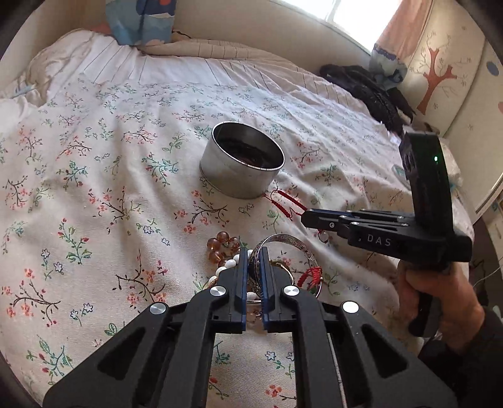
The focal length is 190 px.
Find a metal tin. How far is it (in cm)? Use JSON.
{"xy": [247, 166], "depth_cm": 19.7}
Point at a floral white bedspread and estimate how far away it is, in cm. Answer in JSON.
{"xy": [110, 213], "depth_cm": 16.3}
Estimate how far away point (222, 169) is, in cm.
20.7
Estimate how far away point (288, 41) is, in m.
0.803
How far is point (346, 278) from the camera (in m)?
0.188
